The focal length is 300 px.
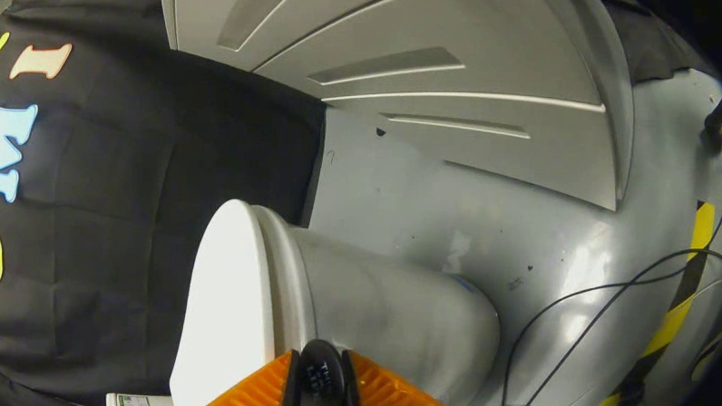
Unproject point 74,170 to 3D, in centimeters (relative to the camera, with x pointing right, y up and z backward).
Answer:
(-87.7, 15.1, -59.9)

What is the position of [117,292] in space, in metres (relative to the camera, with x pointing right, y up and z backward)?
(-0.792, -0.319, -0.689)

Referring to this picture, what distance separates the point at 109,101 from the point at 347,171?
0.844 metres

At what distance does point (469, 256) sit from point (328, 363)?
0.476 m

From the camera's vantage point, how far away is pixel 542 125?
0.201m

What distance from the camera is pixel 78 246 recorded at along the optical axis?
23.96 inches

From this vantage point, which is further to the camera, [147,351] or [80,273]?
[147,351]

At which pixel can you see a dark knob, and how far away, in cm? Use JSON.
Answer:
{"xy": [322, 379], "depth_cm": 10.5}

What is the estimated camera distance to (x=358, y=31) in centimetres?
17.4

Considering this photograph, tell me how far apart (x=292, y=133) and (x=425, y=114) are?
0.888 metres

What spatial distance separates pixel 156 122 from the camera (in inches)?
30.39

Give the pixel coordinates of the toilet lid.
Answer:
[221, 300]

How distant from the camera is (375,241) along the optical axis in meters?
0.725

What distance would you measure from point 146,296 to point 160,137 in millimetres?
618

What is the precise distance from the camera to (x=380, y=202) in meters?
0.742

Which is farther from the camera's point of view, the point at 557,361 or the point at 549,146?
the point at 557,361

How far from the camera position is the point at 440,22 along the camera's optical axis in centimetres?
13.0

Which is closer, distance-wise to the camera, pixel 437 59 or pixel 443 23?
pixel 443 23

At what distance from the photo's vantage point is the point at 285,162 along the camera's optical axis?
1.097m
